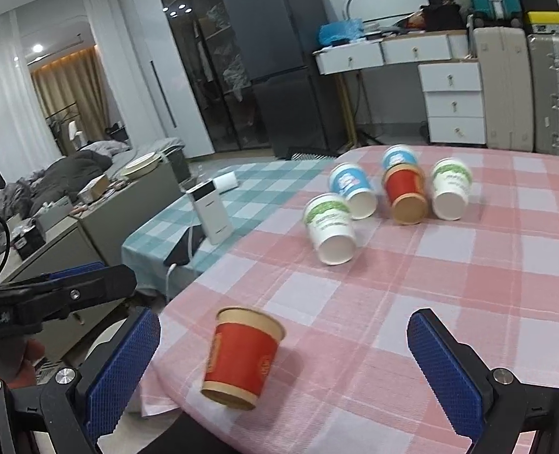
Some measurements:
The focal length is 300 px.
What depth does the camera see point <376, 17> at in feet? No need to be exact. Depth: 6 ft.
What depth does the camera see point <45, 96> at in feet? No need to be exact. Depth: 11 ft.
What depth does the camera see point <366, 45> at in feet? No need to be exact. Depth: 5 ft.
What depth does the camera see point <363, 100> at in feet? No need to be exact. Depth: 8 ft.
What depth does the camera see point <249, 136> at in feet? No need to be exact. Depth: 10 ft.
